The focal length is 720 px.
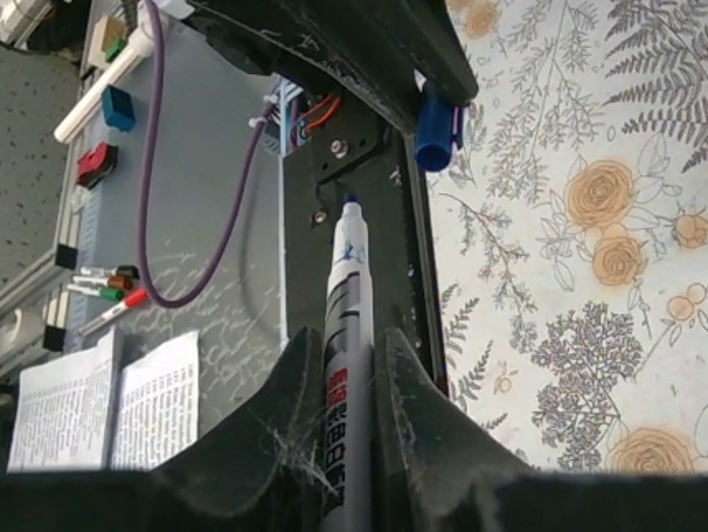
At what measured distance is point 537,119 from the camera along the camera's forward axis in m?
0.434

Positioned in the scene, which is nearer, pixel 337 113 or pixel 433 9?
pixel 433 9

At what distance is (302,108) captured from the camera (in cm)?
61.2

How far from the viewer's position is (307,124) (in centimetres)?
59.4

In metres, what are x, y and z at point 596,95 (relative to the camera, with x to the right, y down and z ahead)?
(0.140, -0.099, 0.408)

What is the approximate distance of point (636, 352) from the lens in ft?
1.145

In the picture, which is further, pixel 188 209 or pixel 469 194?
pixel 188 209

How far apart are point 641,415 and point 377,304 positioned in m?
0.194

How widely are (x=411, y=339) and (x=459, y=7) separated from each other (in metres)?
0.246

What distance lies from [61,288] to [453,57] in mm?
761

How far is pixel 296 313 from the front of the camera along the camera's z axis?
0.537m

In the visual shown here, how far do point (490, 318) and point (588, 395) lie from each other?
7.6cm

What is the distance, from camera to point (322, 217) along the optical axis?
1.784 feet

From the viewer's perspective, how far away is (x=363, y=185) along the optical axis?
52.6cm

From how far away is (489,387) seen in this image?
1.321 feet

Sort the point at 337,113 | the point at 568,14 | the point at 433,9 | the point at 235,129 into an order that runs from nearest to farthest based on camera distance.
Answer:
the point at 433,9, the point at 568,14, the point at 337,113, the point at 235,129

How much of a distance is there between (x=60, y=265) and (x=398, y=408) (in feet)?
2.760

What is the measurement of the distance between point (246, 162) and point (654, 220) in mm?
379

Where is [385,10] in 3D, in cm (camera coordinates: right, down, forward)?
(0.8, -6.9, 19.2)

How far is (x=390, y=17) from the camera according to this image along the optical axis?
0.193m

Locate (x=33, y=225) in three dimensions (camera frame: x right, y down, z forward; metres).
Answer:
(-1.040, -0.133, 2.309)

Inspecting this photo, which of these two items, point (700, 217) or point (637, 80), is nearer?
point (700, 217)

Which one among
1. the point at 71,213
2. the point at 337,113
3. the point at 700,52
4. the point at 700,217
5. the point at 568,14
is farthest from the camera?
the point at 71,213
